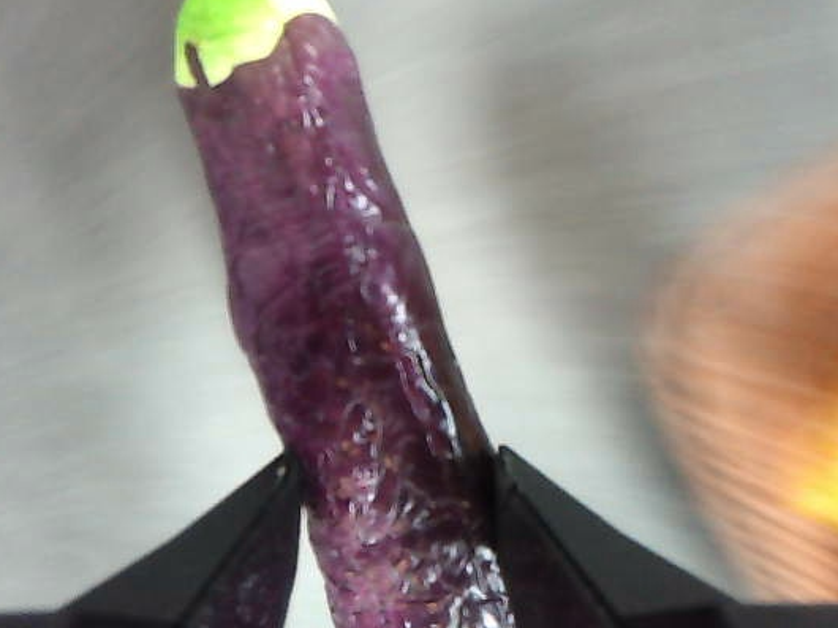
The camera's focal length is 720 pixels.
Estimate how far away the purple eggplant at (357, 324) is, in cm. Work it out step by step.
Physical size ~ 3.4 cm
Opposite edges: (250, 361), (436, 298)
Apparent size = sqrt((436 - 250)**2 + (361 - 298)**2) = 196 px
Depth = focal length * physical size / apparent size = 720 * 3.4 / 196 = 12.5 cm
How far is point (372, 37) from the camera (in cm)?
26.9
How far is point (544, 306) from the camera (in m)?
0.296
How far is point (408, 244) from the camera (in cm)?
12.2
